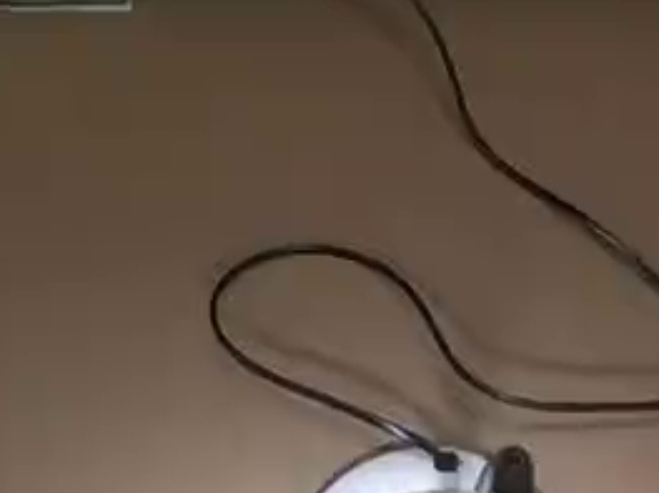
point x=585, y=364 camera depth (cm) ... 49
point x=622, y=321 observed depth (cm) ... 50
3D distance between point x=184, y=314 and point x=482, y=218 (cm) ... 16
